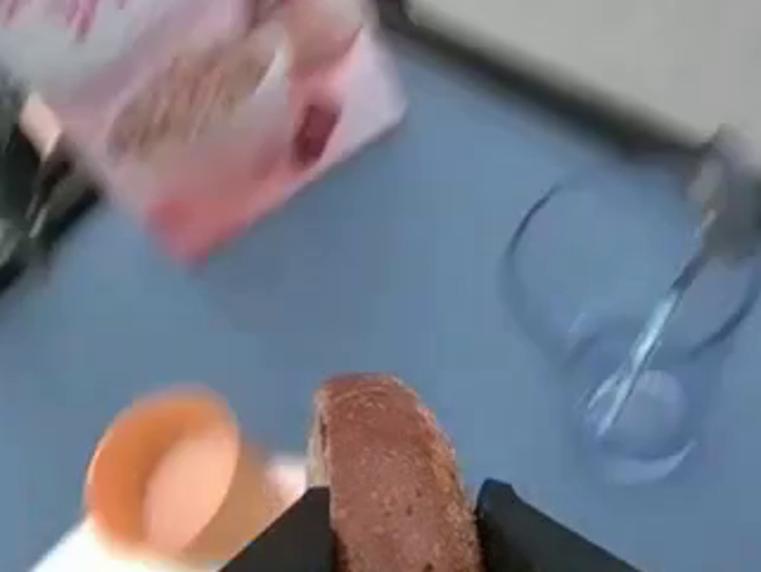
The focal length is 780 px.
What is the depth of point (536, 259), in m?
0.450
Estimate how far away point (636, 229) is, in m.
0.435
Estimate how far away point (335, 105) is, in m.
0.506
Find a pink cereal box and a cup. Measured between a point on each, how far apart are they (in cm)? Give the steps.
Pink cereal box: at (205, 60), depth ~ 44.9 cm
Cup: at (183, 490), depth ~ 37.8 cm
Gap across the image ~ 24.1 cm
Depth gap = 44.9 - 37.8 = 7.1 cm
Total distance = sqrt(gap across the image**2 + depth gap**2) = sqrt(24.1**2 + 7.1**2) = 25.1 cm
